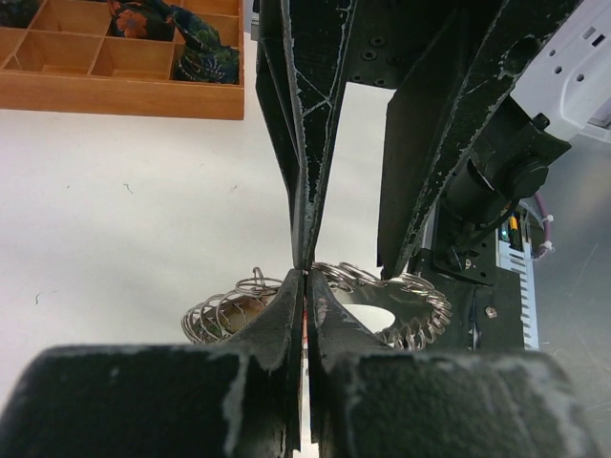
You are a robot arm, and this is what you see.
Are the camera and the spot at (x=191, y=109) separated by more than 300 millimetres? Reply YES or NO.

YES

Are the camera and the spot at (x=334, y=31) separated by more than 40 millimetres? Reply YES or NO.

YES

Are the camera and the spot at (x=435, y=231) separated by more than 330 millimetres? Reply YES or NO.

YES

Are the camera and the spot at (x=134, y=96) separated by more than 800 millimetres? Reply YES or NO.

NO

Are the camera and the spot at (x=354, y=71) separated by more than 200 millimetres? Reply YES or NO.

NO

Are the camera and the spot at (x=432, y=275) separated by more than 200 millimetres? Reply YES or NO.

YES

